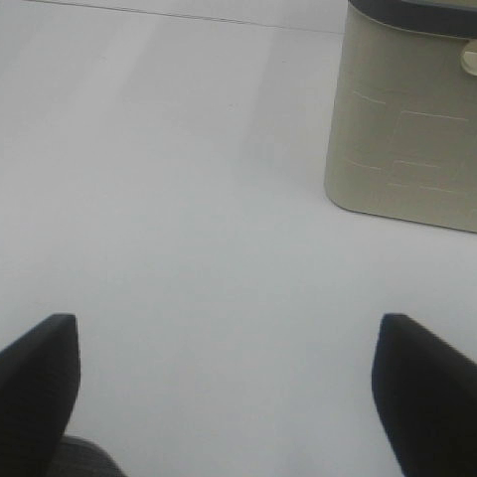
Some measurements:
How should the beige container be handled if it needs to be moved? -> Keep it upright and move it slowly, in case there is something inside.
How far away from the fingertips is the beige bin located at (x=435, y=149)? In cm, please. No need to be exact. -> 33 cm
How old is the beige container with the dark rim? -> The photo can't show how old the container is.
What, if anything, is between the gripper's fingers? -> Nothing, the gripper is empty
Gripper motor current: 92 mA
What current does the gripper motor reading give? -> 92 mA
